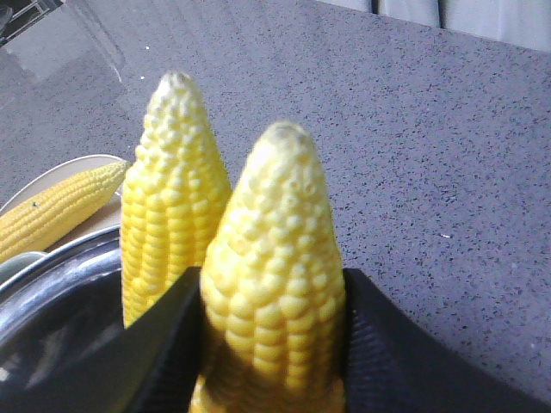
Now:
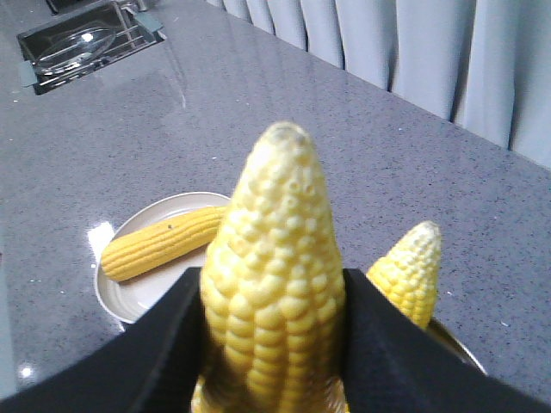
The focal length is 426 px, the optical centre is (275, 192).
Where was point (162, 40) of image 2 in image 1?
[62, 5]
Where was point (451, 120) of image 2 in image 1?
[372, 11]
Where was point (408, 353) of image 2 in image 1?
on the gripper
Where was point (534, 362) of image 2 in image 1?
[486, 277]
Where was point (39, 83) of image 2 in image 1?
out of view
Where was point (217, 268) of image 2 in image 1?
moved
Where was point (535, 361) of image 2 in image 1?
[487, 276]
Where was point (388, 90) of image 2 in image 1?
out of view
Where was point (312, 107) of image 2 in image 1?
[218, 36]
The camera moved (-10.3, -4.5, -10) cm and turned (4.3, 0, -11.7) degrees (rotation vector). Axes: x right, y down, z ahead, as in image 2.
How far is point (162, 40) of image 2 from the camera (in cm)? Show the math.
In image 1: (62, 5)
Lens distortion: small
Without the rotation = (62, 5) rotated by (-4.3, 0, 11.7) degrees = (107, 4)
Disparity in x = 107 - 162 = -55 px
Pixels from centre = 107 - 275 = -168 px
Depth = (focal length * move right - pixels from centre * move ahead) / disparity = (426 * (-10.3) - (-168) * (-10)) / (-55) = (-4387.8 - 1680) / (-55) = -6067.8 / (-55) = 110.3 cm
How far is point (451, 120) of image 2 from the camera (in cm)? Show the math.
In image 1: (372, 11)
Lens distortion: small
Without the rotation = (372, 11) rotated by (-4.3, 0, 11.7) degrees = (400, 70)
Disparity in x = 400 - 451 = -51 px
Pixels from centre = 400 - 275 = 125 px
Depth = (focal length * move right - pixels from centre * move ahead) / disparity = (426 * (-10.3) - 125 * (-10)) / (-51) = (-4387.8 - (-1250)) / (-51) = -3137.8 / (-51) = 61.5 cm
